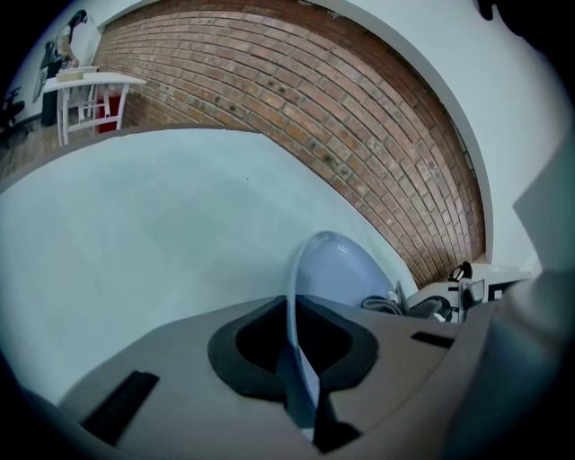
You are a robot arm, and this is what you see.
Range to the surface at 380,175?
Looks like 52.2 centimetres.

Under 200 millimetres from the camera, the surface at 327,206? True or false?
False.

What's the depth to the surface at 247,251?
I'd estimate 14.0 centimetres.

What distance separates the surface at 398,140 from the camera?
Roughly 42.1 centimetres.

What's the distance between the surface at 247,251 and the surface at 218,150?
It comes to 20.6 centimetres.

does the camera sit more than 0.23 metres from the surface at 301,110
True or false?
True.

